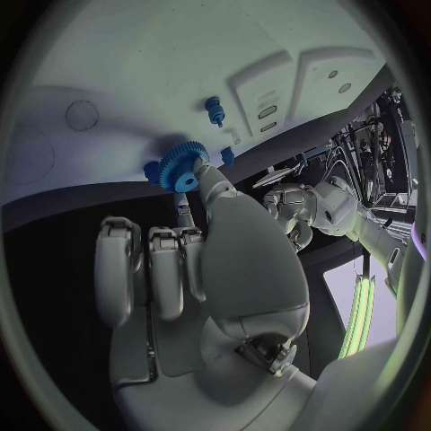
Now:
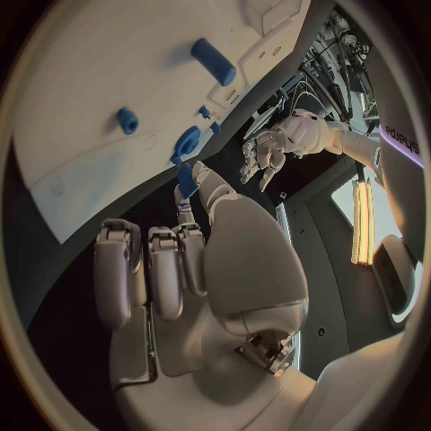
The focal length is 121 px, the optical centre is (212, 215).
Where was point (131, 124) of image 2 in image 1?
moved
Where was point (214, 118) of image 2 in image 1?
[230, 138]
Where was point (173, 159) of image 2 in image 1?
[147, 170]
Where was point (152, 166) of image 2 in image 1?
[106, 165]
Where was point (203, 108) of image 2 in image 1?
[215, 100]
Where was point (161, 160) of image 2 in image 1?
[124, 162]
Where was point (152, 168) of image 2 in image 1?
[106, 168]
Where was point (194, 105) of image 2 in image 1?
[197, 79]
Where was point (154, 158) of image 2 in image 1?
[108, 154]
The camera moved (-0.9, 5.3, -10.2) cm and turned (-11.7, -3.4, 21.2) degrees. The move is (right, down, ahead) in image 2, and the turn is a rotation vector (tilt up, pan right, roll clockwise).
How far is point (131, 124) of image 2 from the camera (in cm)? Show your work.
Match in image 1: it moved, so can't triangulate
Estimated depth ≈ 6.5 cm
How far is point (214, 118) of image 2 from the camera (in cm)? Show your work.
Match in image 1: (230, 138)
Lens distortion: too large to triangulate
Estimated depth ≈ 24.6 cm
